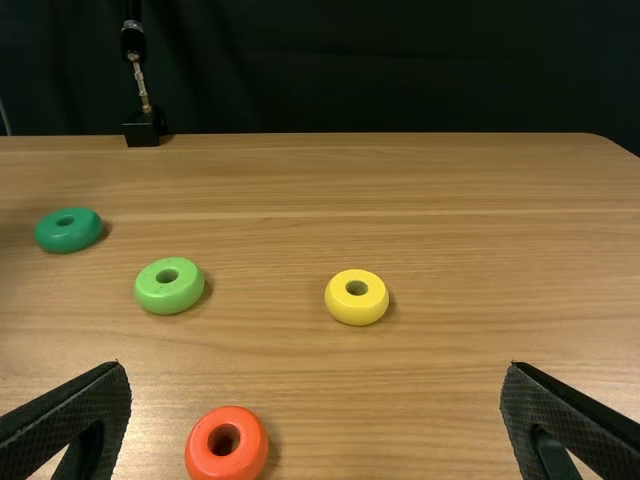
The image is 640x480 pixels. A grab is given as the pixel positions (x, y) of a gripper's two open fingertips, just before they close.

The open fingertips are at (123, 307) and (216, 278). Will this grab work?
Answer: Yes

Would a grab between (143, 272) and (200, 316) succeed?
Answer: Yes

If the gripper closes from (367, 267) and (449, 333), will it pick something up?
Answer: No

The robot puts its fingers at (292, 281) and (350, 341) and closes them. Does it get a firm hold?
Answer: No

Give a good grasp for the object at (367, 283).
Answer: [[312, 299], [400, 308]]

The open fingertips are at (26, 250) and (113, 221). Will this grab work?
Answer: Yes

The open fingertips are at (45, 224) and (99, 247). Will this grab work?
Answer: Yes

